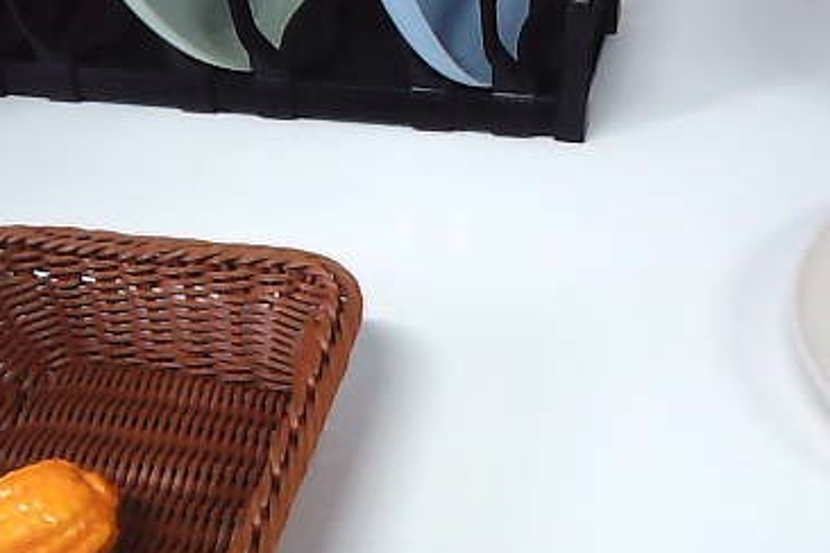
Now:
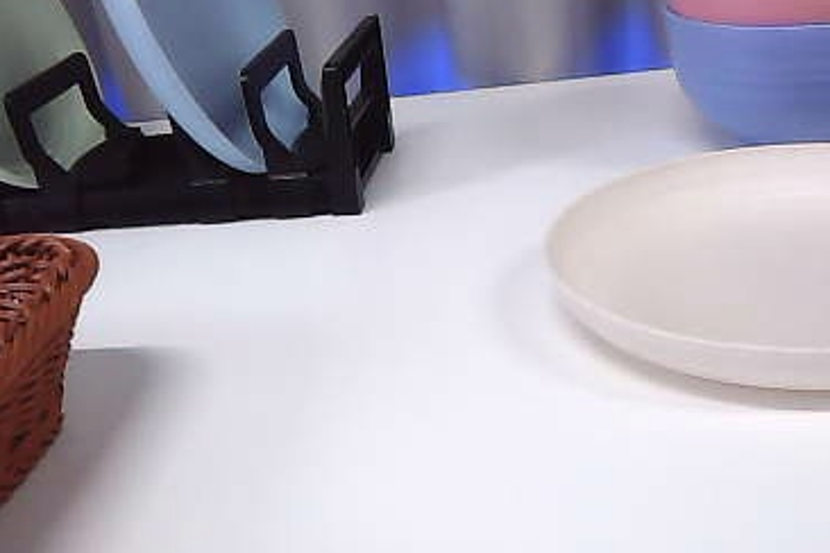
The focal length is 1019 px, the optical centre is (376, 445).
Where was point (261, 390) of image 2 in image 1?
[495, 405]
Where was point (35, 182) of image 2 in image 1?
[248, 64]
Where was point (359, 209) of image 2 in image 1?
[583, 133]
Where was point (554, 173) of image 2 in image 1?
[798, 106]
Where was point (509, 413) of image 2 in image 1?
[738, 485]
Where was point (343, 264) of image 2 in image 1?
[569, 223]
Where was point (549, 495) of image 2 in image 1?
out of view
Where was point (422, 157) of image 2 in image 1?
[652, 49]
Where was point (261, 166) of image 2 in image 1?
[486, 82]
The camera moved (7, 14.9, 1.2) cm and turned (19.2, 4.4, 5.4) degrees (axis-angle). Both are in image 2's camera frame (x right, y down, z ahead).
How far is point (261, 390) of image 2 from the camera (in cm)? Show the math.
In image 1: (495, 405)
Lens distortion: small
Corrected for the turn = (495, 405) rotated by (-19.2, -4.4, -5.4) degrees = (431, 746)
Shift in y = 746 − 390 = 356 px
Pixels from centre = 746 − 445 = 301 px
Depth = (focal length × move down − pixels from centre × move ahead) / shift = (1019 × 14.9 − 301 × 1.2) / 356 = (15183.1 − 361.2) / 356 = 14821.9 / 356 = 41.6 cm
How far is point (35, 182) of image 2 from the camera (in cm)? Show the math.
In image 1: (248, 64)
Lens distortion: small
Corrected for the turn = (248, 64) rotated by (-19.2, -4.4, -5.4) degrees = (159, 435)
Shift in y = 435 − 182 = 253 px
Pixels from centre = 435 − 445 = -10 px
Depth = (focal length × move down − pixels from centre × move ahead) / shift = (1019 × 14.9 − (-10) × 1.2) / 253 = (15183.1 − (-12)) / 253 = 15195.1 / 253 = 60.1 cm
